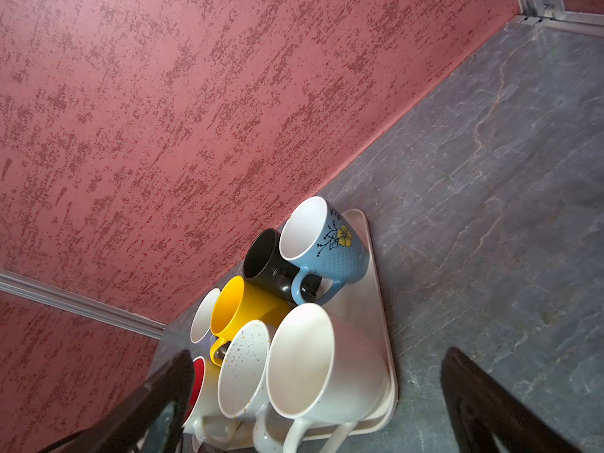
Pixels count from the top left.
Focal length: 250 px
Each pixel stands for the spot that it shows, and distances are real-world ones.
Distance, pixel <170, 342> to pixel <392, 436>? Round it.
About 73 centimetres.
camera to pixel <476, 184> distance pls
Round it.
Maybe 28 centimetres.
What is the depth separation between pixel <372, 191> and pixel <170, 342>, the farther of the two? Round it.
Roughly 36 centimetres farther from the camera.
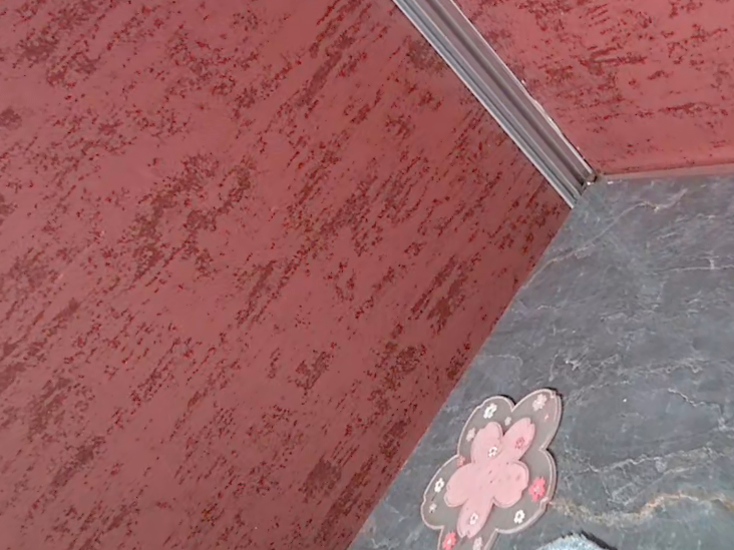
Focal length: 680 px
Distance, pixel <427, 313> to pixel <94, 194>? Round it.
About 32 centimetres.
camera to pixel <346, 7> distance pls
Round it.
Maybe 70 centimetres.
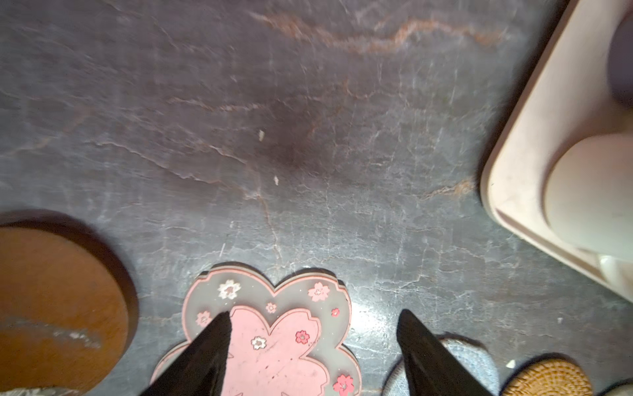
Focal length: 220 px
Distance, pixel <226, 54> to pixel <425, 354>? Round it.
About 17 centimetres.
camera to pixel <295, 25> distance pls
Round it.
Maybe 14 centimetres.
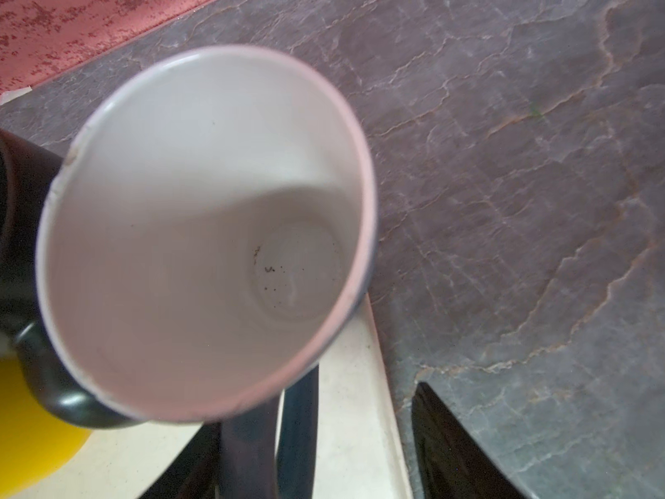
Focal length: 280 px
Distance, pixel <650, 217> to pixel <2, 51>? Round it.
About 47 centimetres.
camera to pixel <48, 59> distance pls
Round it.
Maybe 24 centimetres.
